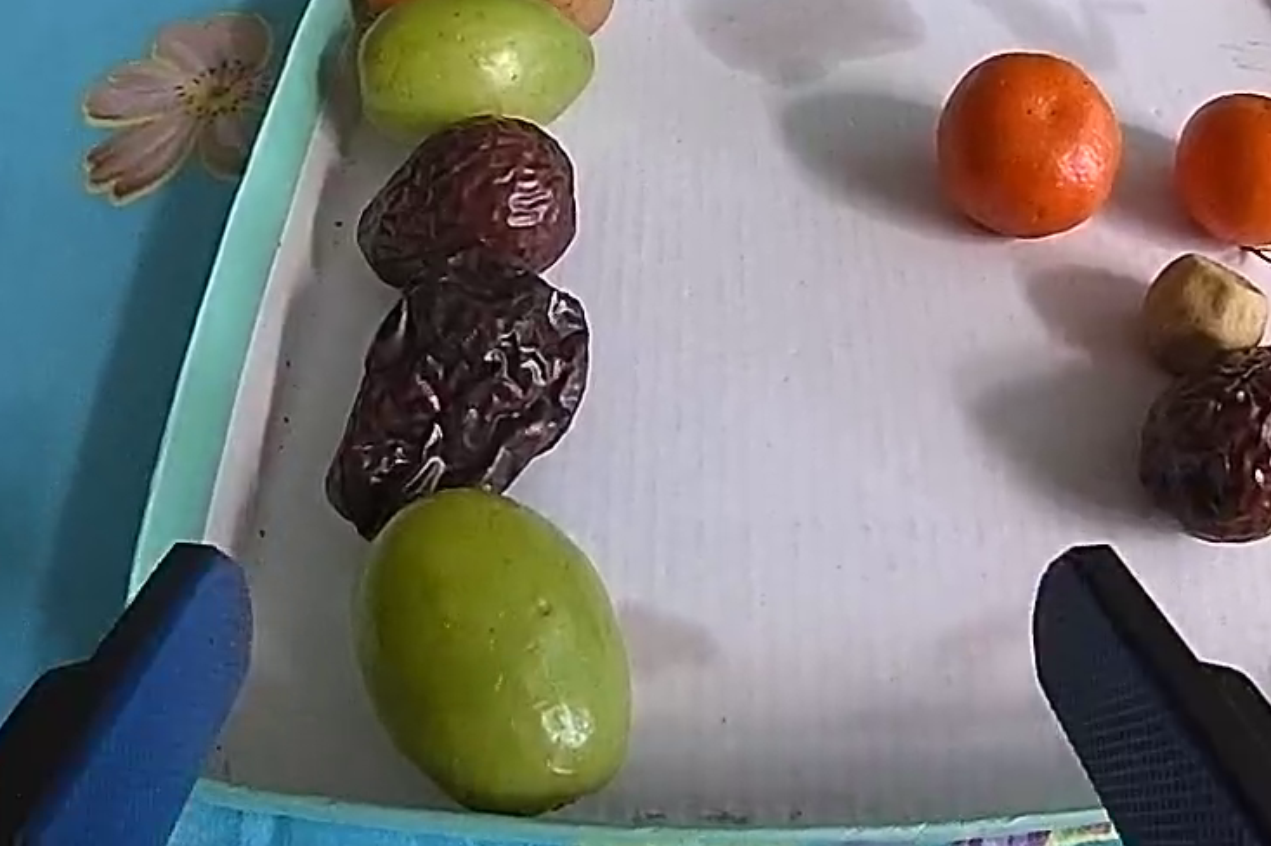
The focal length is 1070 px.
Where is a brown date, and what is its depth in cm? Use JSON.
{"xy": [472, 203], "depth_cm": 20.0}
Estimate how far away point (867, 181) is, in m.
0.232
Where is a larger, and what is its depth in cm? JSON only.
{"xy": [1032, 143], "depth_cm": 20.0}
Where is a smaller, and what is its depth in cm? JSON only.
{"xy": [1252, 169], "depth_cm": 19.8}
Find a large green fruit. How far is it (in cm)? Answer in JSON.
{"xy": [495, 649], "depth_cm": 13.8}
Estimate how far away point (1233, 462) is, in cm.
15.7
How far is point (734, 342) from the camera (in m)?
0.209
